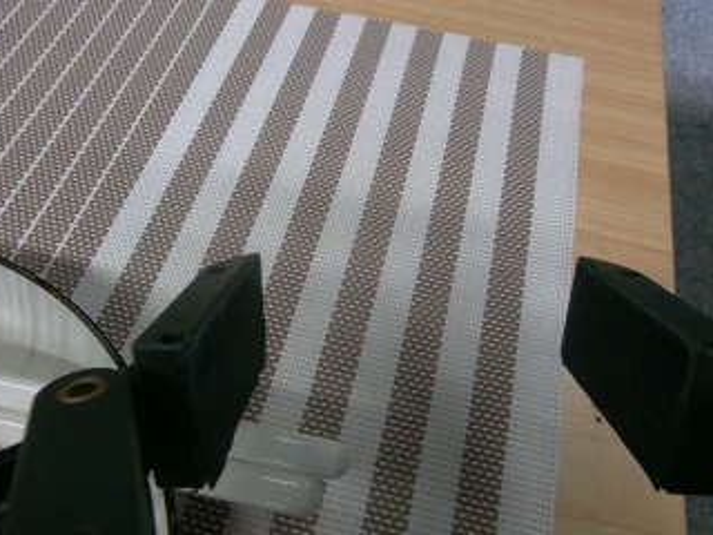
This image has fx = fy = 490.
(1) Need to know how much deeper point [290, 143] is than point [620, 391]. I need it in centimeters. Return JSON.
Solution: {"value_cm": 9.6}
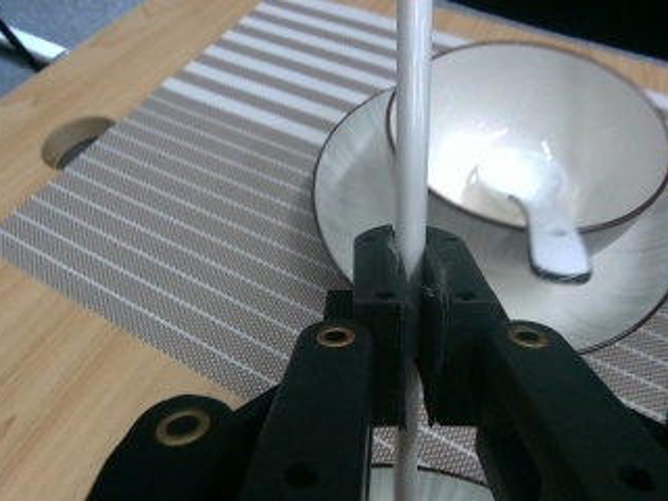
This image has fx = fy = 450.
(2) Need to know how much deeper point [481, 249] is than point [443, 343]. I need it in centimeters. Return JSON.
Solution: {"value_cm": 9.3}
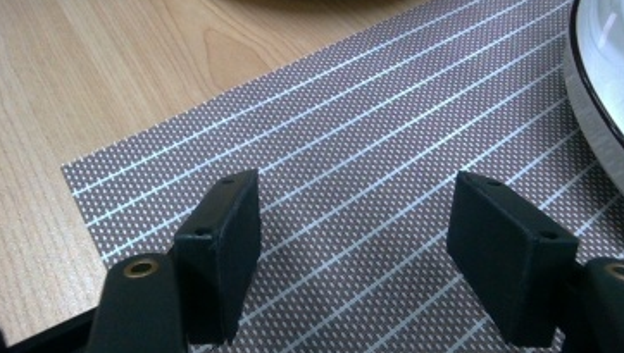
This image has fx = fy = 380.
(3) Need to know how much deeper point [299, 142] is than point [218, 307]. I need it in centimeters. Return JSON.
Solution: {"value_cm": 6.5}
